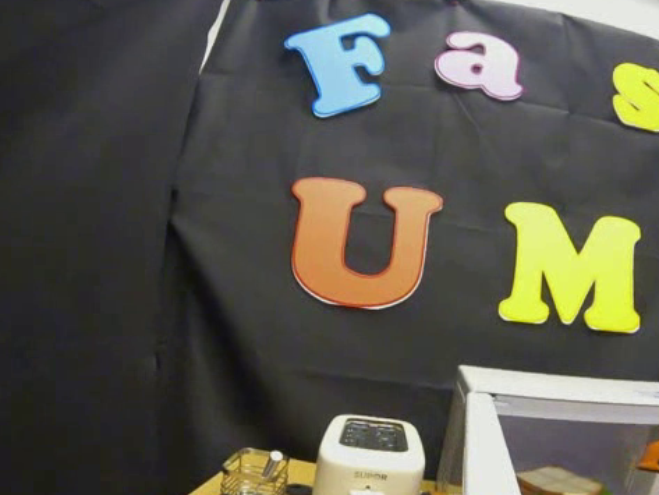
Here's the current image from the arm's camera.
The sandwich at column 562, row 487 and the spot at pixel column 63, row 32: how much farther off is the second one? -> The spot at pixel column 63, row 32 is farther by 8.3 inches.
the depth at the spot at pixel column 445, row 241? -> It's about 34.9 inches away.
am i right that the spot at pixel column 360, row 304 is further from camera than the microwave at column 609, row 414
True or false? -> true
